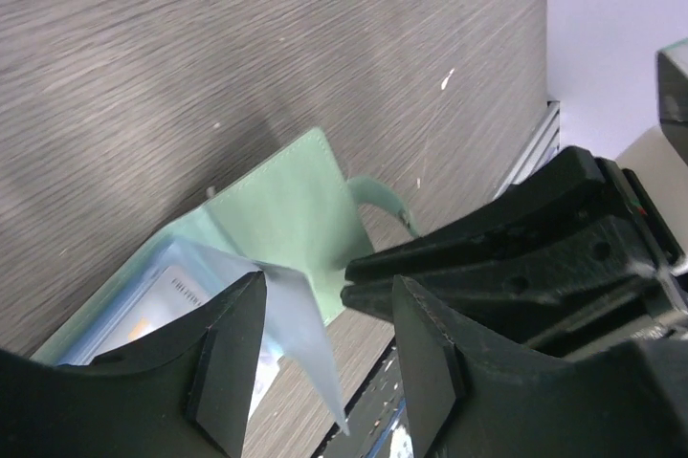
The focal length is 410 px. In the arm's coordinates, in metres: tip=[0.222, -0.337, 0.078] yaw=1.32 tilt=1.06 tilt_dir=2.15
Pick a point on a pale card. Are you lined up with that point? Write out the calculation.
Pale card: pixel (164, 298)
Going straight down, the gripper lands at: (240, 260)
Offset right in the image ≈ -0.032 m
Offset up in the image ≈ -0.010 m
Image right, in the arm's axes = (cos(yaw), sin(yaw)) = (cos(1.32), sin(1.32)) = (0.248, 0.969)
Image up, in the arm's axes = (-sin(yaw), cos(yaw)) = (-0.969, 0.248)
Move = offset right × image right + offset up × image up = -0.032 × (0.248, 0.969) + (-0.010) × (-0.969, 0.248) = (0.002, -0.033) m
Goal = tip + move = (0.222, -0.337) + (0.002, -0.033) = (0.224, -0.370) m
Length of the move = √(0.002² + (-0.033)²) = 0.033 m
Lined up (within 0.02 m)? 0.033 ≥ 0.02, so no
